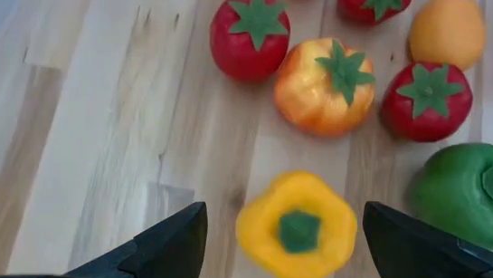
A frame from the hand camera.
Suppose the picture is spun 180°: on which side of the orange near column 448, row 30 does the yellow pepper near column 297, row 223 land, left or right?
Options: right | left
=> right
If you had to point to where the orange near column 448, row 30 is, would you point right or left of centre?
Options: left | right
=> right
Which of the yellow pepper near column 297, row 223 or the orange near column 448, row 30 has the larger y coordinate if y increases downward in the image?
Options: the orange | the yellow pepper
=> the yellow pepper
